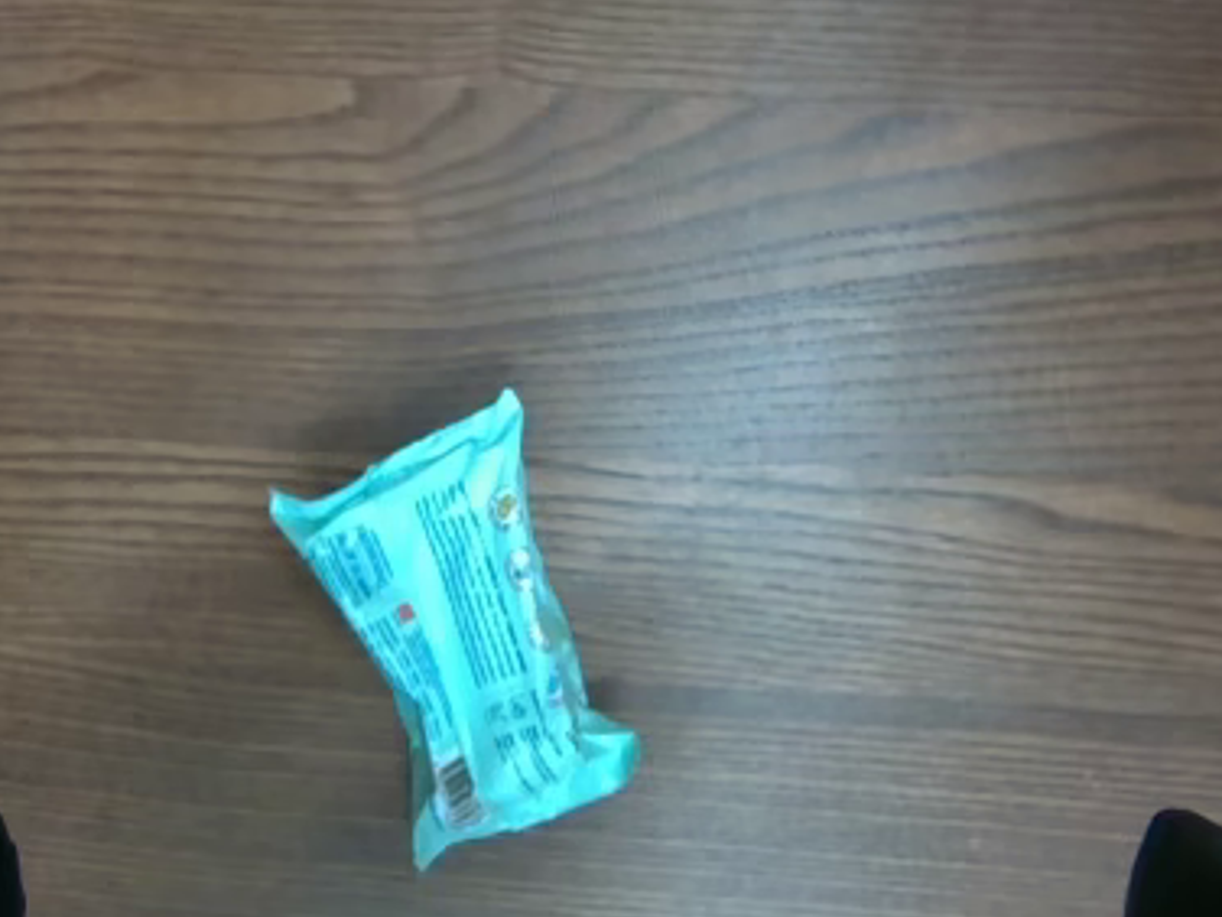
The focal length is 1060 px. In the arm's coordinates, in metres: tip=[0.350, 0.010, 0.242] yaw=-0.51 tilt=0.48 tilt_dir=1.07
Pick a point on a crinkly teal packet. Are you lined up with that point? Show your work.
Crinkly teal packet: pixel (414, 544)
Spot straight below the gripper: (556, 626)
Offset right in the picture ≈ -0.042 m
Offset up in the picture ≈ 0.024 m
Picture right, in the arm's axes = (cos(yaw), sin(yaw)) = (cos(-0.51), sin(-0.51)) = (0.873, -0.488)
Picture up, in the arm's axes = (-sin(yaw), cos(yaw)) = (0.488, 0.873)
Move = offset right × picture right + offset up × picture up = -0.042 × (0.873, -0.488) + 0.024 × (0.488, 0.873) = (-0.025, 0.041) m
Target = tip + move = (0.350, 0.010) + (-0.025, 0.041) = (0.325, 0.051) m
Length of the move = √((-0.025)² + 0.041²) = 0.048 m
Lined up (within 0.02 m)? 0.048 ≥ 0.02, so no
